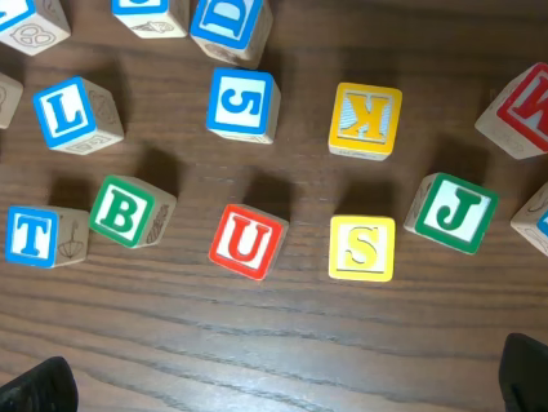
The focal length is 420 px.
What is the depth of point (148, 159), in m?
0.242
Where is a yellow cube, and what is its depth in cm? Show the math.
Pixel: (362, 234)
Endpoints: (331, 246), (394, 250)
Span in pixels = √((394 − 331)² + (250 − 246)²) = 63 px
Real span ≈ 2.9 cm
Depth = focal length × real span / span in pixels = 420 × 2.9 / 63 = 19.3 cm
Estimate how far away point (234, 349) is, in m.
0.241
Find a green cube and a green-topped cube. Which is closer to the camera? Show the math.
Green cube: pixel (454, 206), depth ≈ 19.0 cm
Green-topped cube: pixel (133, 207), depth ≈ 21.3 cm
Comparison: 19.0 < 21.3
Answer: green cube
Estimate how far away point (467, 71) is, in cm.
21.4
